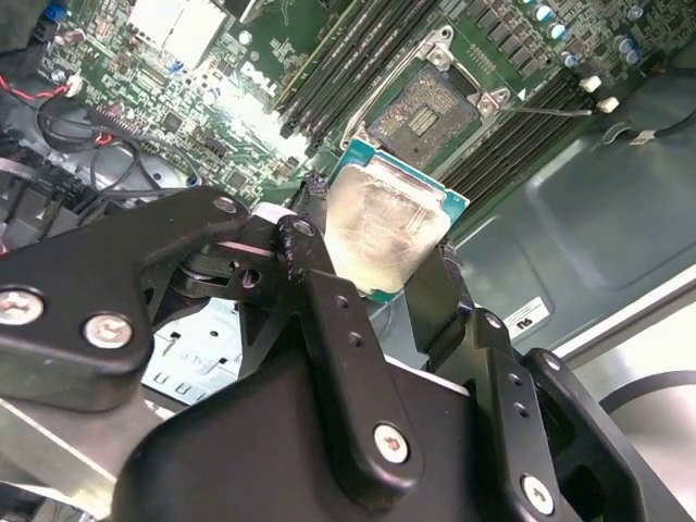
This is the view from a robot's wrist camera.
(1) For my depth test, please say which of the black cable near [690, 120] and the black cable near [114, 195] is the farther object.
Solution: The black cable near [114, 195].
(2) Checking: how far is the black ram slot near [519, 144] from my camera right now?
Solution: 30.1 cm.
